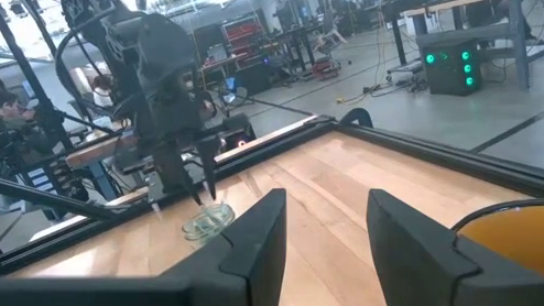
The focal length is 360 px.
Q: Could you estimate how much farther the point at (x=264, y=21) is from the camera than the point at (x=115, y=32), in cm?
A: Looks like 422 cm.
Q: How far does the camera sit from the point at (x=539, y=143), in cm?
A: 197 cm or so.
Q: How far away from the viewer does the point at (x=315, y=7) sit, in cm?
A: About 471 cm.
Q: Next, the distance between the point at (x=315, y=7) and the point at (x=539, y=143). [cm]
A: Straight line: 348 cm.
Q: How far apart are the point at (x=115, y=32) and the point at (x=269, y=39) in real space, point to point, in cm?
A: That's roughly 450 cm.
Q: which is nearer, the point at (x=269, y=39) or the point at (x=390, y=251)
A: The point at (x=390, y=251) is closest.
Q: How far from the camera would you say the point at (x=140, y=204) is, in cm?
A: The camera is 72 cm from the point at (x=140, y=204).
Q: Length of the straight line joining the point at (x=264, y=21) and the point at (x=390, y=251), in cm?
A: About 494 cm, straight-line.
